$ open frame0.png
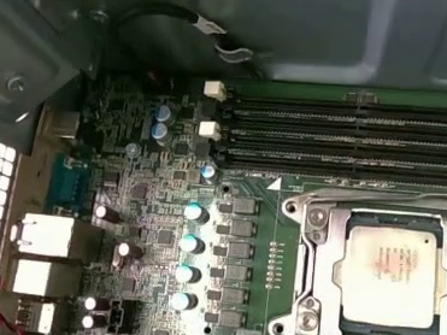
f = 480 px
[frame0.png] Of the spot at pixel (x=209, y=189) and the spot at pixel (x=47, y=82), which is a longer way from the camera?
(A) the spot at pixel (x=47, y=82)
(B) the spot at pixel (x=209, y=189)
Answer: B
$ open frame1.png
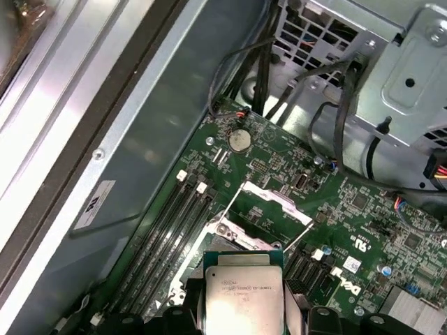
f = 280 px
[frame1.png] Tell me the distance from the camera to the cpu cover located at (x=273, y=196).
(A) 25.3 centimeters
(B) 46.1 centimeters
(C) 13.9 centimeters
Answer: A
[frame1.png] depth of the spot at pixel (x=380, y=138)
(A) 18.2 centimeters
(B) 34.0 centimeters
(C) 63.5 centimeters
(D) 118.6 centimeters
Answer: A
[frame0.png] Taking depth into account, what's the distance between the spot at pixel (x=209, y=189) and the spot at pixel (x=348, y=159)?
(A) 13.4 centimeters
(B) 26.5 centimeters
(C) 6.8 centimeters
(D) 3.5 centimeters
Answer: C
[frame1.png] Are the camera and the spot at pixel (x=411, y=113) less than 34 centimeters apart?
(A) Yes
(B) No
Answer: A
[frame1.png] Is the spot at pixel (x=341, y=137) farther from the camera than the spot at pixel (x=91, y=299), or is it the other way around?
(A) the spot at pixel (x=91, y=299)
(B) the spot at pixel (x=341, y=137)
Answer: A
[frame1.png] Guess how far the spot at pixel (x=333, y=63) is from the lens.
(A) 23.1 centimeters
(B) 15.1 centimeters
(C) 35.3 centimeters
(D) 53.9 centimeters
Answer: A
